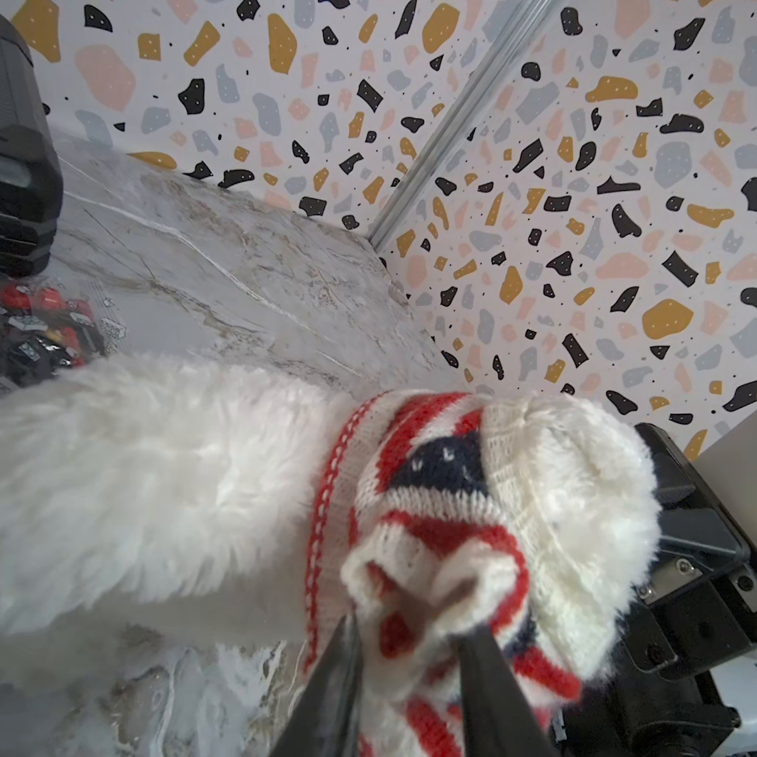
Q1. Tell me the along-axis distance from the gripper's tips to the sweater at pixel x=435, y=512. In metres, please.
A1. 0.019 metres.

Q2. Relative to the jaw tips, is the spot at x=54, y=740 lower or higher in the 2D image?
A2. Lower.

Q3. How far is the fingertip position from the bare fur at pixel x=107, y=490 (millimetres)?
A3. 79 millimetres.

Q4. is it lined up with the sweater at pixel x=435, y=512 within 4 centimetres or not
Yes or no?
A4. Yes.

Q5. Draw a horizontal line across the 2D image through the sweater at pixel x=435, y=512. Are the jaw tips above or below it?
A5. Below.

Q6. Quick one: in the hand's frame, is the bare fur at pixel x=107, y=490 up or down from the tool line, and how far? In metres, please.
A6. Up by 0.023 metres.

